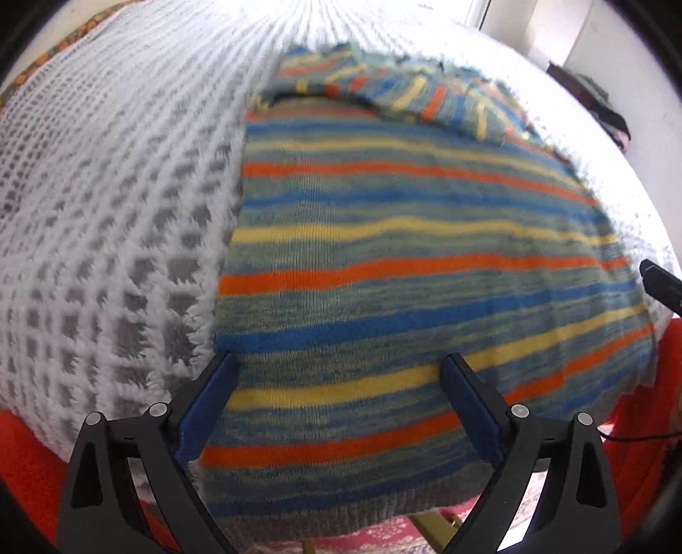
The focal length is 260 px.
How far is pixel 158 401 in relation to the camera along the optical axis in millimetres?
81

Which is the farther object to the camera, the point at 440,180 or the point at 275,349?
the point at 440,180

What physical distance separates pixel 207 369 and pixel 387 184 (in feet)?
0.427

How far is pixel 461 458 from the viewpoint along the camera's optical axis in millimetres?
82

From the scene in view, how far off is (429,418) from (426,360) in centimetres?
2.4

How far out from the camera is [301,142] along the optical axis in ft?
0.512

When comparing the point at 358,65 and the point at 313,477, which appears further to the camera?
the point at 358,65

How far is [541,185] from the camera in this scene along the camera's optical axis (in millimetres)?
166

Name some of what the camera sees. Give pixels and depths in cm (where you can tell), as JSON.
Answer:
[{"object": "patterned rug", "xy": [384, 537]}, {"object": "striped knit sweater", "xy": [405, 264], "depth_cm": 11.6}]

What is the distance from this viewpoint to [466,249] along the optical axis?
12.4 centimetres

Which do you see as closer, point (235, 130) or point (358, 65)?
point (235, 130)

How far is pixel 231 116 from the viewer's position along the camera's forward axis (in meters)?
0.178

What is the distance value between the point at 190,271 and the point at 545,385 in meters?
0.184

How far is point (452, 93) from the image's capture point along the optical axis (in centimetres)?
22.7

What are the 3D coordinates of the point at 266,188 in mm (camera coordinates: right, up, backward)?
(-39, 50, -133)

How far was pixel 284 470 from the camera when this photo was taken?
0.077 metres

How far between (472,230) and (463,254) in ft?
0.068

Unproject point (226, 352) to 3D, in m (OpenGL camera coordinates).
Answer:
(-0.041, -0.026, -0.087)
